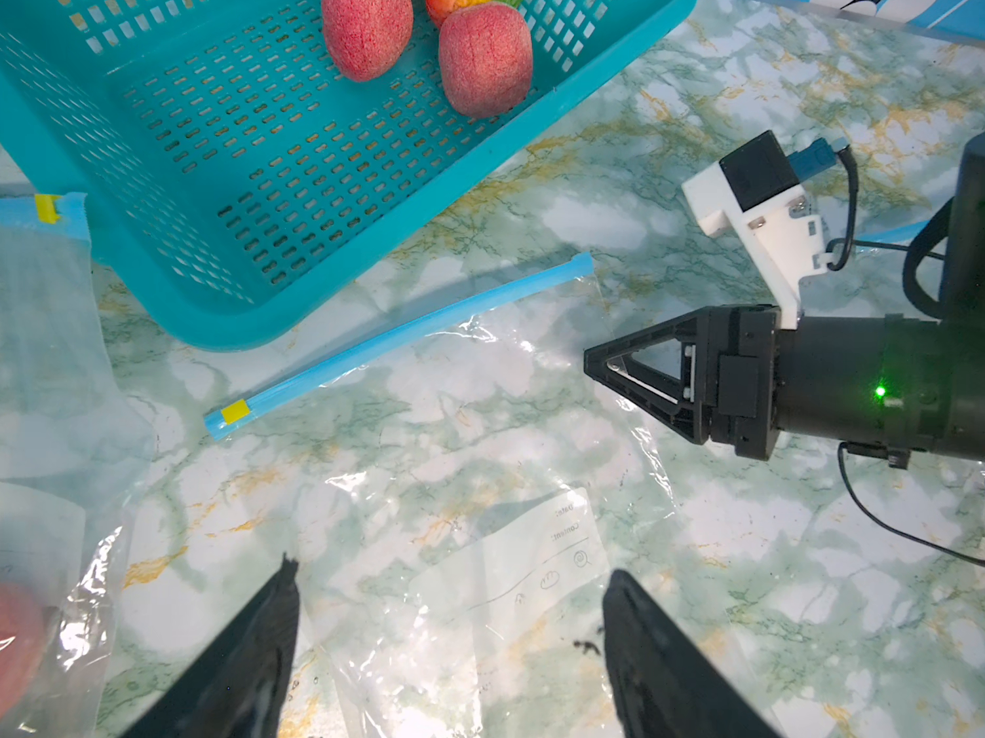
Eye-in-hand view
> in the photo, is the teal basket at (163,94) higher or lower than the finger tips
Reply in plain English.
In the photo, the teal basket at (163,94) appears higher than the finger tips.
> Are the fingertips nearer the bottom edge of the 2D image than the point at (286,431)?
Yes.
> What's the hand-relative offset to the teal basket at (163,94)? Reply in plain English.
Should be 19.2 cm left, 9.6 cm up and 27.9 cm forward.
